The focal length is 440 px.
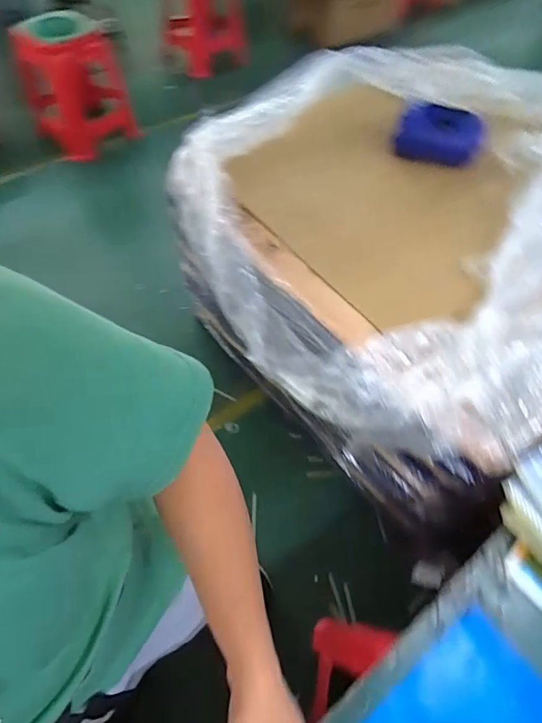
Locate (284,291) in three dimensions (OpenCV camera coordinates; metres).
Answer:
(0.028, -0.148, 0.940)

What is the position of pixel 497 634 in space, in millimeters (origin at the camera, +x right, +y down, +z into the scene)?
(282, 340, 552)

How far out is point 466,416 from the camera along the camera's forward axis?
29.48 inches

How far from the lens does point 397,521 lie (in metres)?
1.15

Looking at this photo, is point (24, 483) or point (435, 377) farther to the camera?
point (435, 377)

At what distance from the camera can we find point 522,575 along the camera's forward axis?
0.57 metres

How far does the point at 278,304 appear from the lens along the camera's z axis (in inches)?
37.53

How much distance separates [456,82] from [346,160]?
41.2cm

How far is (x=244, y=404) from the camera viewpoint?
4.731 feet

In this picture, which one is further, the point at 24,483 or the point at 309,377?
the point at 309,377

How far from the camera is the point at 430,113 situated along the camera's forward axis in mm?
1123

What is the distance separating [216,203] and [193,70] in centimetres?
186.9

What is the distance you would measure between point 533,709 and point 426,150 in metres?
1.13

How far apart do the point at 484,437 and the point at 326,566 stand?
648 mm

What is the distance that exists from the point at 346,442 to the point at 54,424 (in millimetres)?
798

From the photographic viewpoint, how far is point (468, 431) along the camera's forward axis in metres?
0.75

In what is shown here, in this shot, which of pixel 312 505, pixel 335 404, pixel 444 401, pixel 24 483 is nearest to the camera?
pixel 24 483

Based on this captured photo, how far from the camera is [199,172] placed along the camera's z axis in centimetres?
103.1

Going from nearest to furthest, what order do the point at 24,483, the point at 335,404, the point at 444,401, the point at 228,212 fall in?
the point at 24,483 < the point at 444,401 < the point at 335,404 < the point at 228,212

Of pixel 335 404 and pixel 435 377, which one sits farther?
pixel 335 404

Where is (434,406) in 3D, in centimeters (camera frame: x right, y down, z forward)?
(28.3, 7.8, 76.9)

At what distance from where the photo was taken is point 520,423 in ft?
2.34

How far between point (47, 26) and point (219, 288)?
1491mm
